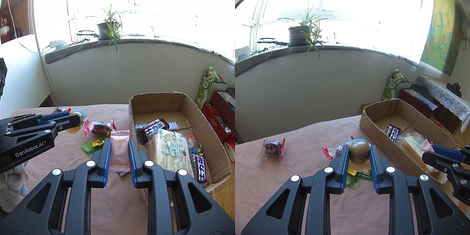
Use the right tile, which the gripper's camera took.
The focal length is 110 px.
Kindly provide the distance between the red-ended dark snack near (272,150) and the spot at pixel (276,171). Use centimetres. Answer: It comes to 5 cm.
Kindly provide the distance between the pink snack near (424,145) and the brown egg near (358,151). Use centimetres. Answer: It comes to 9 cm.
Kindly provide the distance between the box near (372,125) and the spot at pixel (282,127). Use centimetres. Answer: It comes to 66 cm.
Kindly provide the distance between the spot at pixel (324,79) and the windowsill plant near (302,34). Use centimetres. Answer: It comes to 30 cm.
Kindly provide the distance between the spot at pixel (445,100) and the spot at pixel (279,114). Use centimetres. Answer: It comes to 136 cm.
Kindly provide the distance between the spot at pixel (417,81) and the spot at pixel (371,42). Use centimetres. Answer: It comes to 87 cm.
